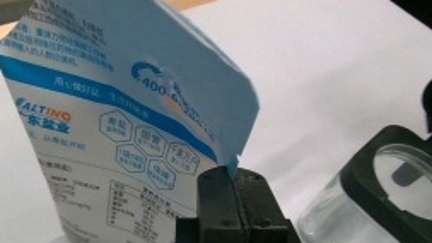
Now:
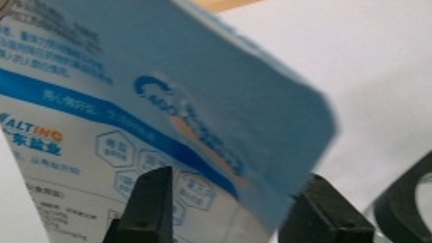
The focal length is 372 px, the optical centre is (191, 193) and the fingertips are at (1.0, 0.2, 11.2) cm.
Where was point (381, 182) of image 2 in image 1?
[343, 158]
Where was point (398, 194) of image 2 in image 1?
[360, 163]
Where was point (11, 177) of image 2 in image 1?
[8, 160]
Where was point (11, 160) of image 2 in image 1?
[22, 140]
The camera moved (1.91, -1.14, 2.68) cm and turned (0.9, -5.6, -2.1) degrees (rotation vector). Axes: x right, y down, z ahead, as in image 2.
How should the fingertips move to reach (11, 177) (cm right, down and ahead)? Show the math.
In image 1: (8, 160)
Lens distortion: small
Corrected for the turn = (8, 160) rotated by (-0.9, 5.6, 2.1) degrees = (53, 161)
Parallax in x = 53 - 11 = 42 px
Pixels from centre = 53 - 191 = -138 px
Depth = (focal length * move right - pixels from centre * move ahead) / parallax = (372 * 1.91 - (-138) * 2.68) / 42 = (710.52 - (-369.84)) / 42 = 1080.36 / 42 = 25.7 cm
Right of the camera = (x - centre x) * depth / focal length = (11 - 191) * 25.7 / 372 = -12.4 cm
Down from the camera = (y - centre y) * depth / focal length = (177 - 193) * 25.7 / 372 = -1.1 cm
From the fingertips = (right, down, depth) - fingertips = (-12.4, -1.1, 25.7) - (1.0, 0.2, 11.2) = (-13.4, -1.3, 14.5) cm
Would closing now pinch that exact spot? no
